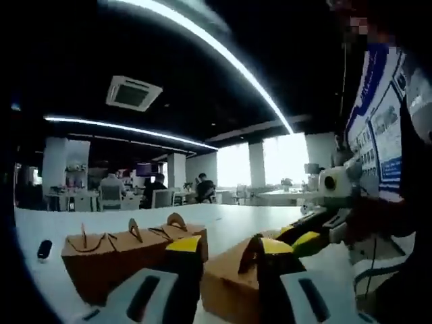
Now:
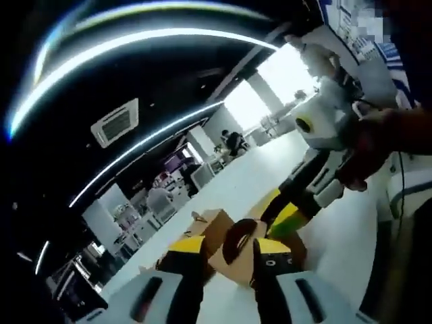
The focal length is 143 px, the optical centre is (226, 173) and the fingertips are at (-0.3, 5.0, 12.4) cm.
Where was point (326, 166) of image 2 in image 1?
[337, 215]
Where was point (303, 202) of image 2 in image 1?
[321, 232]
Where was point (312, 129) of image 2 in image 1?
[334, 187]
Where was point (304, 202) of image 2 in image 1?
[322, 233]
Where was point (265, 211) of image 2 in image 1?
[281, 235]
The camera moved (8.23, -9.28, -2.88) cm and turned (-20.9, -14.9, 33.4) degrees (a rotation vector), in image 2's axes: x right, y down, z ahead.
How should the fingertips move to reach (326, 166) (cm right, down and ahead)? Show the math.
Same point in image 1: (337, 215)
Lens distortion: too large to triangulate
Depth ≈ 13.4 cm
Right of the camera ≈ 11.3 cm
Down from the camera ≈ -0.8 cm
Offset = (right, down, depth) − fingertips = (11.3, -0.8, 13.4) − (-0.3, 5.0, 12.4) = (11.6, -5.8, 1.0) cm
Between the fingers? no
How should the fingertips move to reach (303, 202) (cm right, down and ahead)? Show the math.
Same point in image 1: (321, 232)
Lens distortion: too large to triangulate
Depth ≈ 13.5 cm
Right of the camera ≈ 8.2 cm
Down from the camera ≈ 3.1 cm
Offset = (right, down, depth) − fingertips = (8.2, 3.1, 13.5) − (-0.3, 5.0, 12.4) = (8.5, -1.9, 1.1) cm
Between the fingers? no
